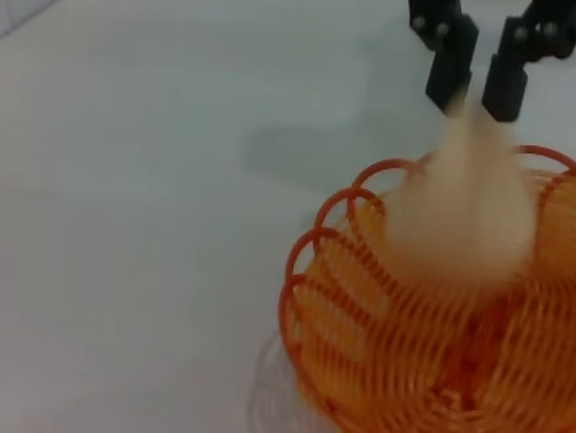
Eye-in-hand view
### Which of the basket at pixel (486, 343) or the surface at (247, 201) is the shorter distance from the camera?
(A) the basket at pixel (486, 343) (B) the surface at (247, 201)
A

### At what distance from the camera does the pastry at pixel (462, 218) appear?
(A) 38.5 centimetres (B) 55.1 centimetres
A

### Estimate the distance between the camera and the surface at (39, 128).
(A) 55.3 centimetres (B) 82.9 centimetres
A

### The surface at (418, 322) — depth?
(A) 10.9 centimetres (B) 20.6 centimetres (C) 38.8 centimetres
C

### Guess how far the surface at (297, 31) is from the lens.
(A) 112.7 centimetres (B) 65.7 centimetres
B

### Guess how far the surface at (431, 235) is from the lens.
(A) 23.7 centimetres (B) 39.2 centimetres
B

### Could you work out the distance between the surface at (418, 322) and the basket at pixel (486, 343)?
(A) 5.8 centimetres (B) 2.8 centimetres (C) 1.4 centimetres
B

